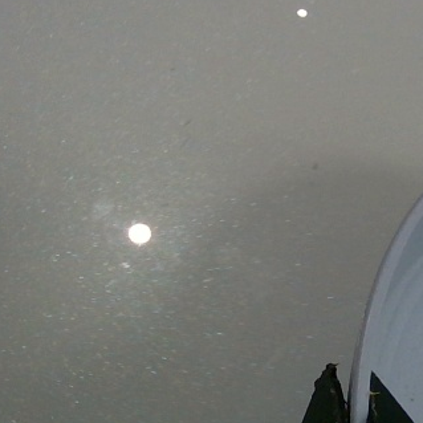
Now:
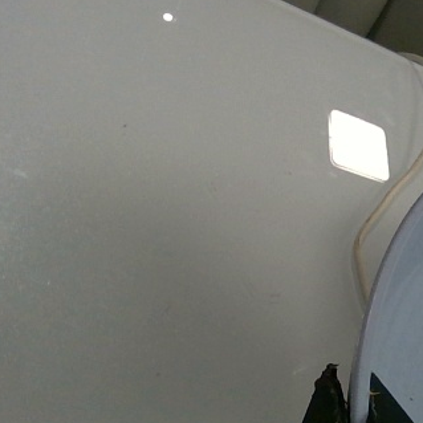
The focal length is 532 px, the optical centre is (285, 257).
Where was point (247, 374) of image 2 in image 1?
out of view
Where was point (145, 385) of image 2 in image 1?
out of view
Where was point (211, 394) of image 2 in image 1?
out of view
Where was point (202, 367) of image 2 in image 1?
out of view
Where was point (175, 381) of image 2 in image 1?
out of view
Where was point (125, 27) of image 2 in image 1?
out of view
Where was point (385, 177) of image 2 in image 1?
out of view
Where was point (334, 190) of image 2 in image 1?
out of view
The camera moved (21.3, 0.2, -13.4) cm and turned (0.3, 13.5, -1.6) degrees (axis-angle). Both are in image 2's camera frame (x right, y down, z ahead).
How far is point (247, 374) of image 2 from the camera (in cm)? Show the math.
Match in image 1: out of view, so can't triangulate
Depth ≈ 39.4 cm
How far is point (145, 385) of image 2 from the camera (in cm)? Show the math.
Match in image 1: out of view, so can't triangulate
Depth ≈ 35.4 cm
